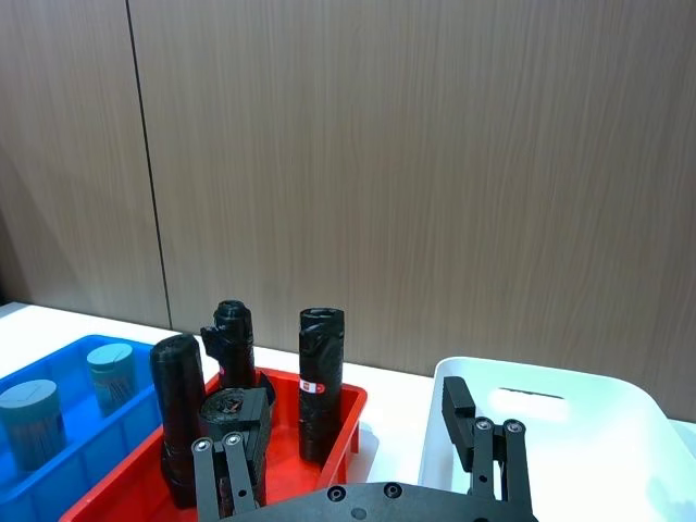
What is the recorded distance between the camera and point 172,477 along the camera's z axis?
387mm

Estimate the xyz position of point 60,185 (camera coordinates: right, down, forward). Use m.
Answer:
(-0.489, -0.131, 0.727)

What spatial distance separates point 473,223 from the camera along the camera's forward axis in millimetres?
540

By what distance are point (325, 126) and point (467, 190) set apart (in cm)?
20.1

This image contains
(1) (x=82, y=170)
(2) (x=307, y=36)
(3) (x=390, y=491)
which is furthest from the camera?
(1) (x=82, y=170)

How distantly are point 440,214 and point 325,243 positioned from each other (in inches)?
6.55

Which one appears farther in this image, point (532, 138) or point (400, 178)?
point (400, 178)

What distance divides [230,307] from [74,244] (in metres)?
0.479

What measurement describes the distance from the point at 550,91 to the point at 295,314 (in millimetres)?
452

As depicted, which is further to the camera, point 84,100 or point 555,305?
point 84,100

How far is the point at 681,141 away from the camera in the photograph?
448mm

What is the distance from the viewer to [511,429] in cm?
14.0

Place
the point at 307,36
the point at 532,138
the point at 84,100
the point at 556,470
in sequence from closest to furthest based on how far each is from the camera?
the point at 556,470
the point at 532,138
the point at 307,36
the point at 84,100

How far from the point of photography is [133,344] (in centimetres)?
54.6

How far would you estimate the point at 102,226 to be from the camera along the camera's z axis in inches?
28.66

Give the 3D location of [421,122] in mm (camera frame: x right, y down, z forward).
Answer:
(93, -171, 524)

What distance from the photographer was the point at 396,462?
0.463 metres

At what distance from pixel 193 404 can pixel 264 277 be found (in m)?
0.303

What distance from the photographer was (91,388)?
57.2 cm

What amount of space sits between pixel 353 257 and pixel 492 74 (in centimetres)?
28.5

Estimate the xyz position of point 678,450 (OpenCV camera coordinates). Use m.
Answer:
(0.262, 0.149, 0.335)

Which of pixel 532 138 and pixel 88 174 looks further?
pixel 88 174

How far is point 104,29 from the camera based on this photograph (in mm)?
616
